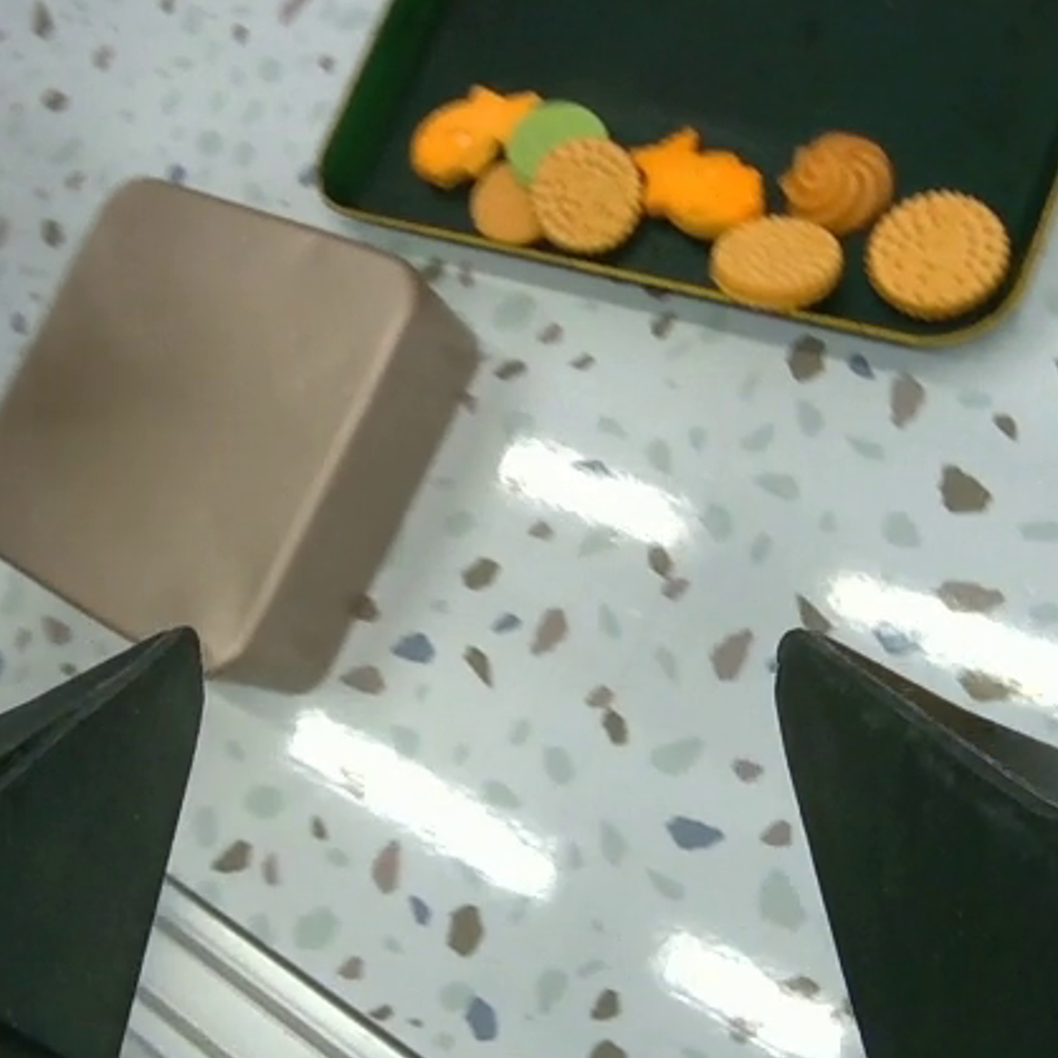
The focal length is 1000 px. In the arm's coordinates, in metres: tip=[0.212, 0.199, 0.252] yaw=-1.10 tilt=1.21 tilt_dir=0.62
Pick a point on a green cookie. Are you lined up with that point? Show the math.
Green cookie: at (553, 122)
Going straight down, the gripper lands at: (736, 773)
Error right in the picture: about -0.054 m
Error up in the picture: about 0.277 m
Picture right, in the arm's axes = (cos(yaw), sin(yaw)) = (cos(-1.10), sin(-1.10)) = (0.454, -0.891)
Picture up, in the arm's axes = (-sin(yaw), cos(yaw)) = (0.891, 0.454)
Move = error right * picture right + error up * picture up = -0.054 * (0.454, -0.891) + 0.277 * (0.891, 0.454) = (0.222, 0.174) m
Target = tip + move = (0.212, 0.199) + (0.222, 0.174) = (0.434, 0.373) m
Distance to move = sqrt(0.222^2 + 0.174^2) = 0.282 m
Lined up (within 0.02 m)? 0.282 >= 0.02, so no
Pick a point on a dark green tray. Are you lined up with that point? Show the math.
Dark green tray: at (945, 39)
Going straight down, the gripper lands at: (736, 773)
Error right in the picture: about 0.106 m
Error up in the picture: about 0.283 m
Picture right, in the arm's axes = (cos(yaw), sin(yaw)) = (cos(-1.10), sin(-1.10)) = (0.454, -0.891)
Picture up, in the arm's axes = (-sin(yaw), cos(yaw)) = (0.891, 0.454)
Move = error right * picture right + error up * picture up = 0.106 * (0.454, -0.891) + 0.283 * (0.891, 0.454) = (0.300, 0.034) m
Target = tip + move = (0.212, 0.199) + (0.300, 0.034) = (0.512, 0.233) m
Distance to move = sqrt(0.300^2 + 0.034^2) = 0.302 m
Lined up (within 0.02 m)? 0.302 >= 0.02, so no
